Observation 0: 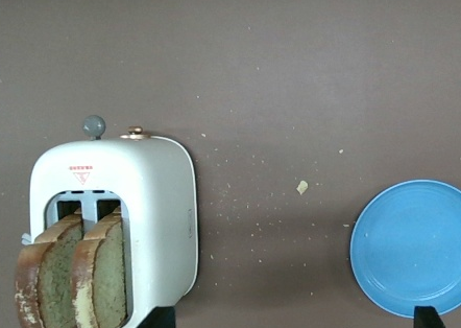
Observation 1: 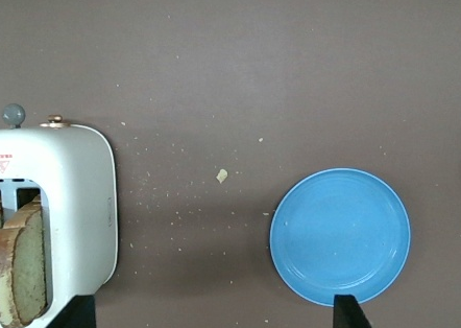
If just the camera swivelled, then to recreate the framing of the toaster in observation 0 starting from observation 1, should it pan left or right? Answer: Left.
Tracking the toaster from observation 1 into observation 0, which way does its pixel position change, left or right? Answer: Right.
